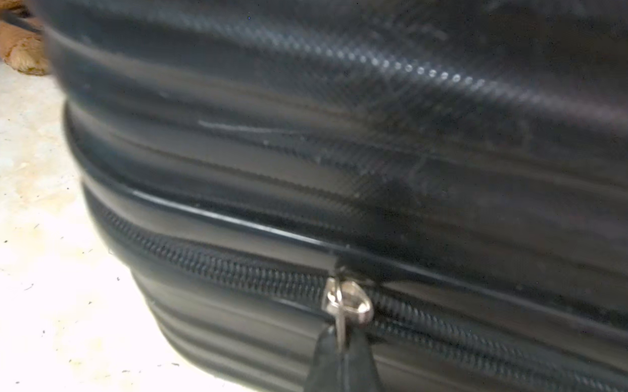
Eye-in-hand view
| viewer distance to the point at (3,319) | 0.209 m. |
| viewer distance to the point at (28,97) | 0.354 m. |
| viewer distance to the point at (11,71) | 0.383 m. |
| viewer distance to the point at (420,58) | 0.053 m. |
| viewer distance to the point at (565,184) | 0.057 m. |
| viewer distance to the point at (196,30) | 0.060 m. |
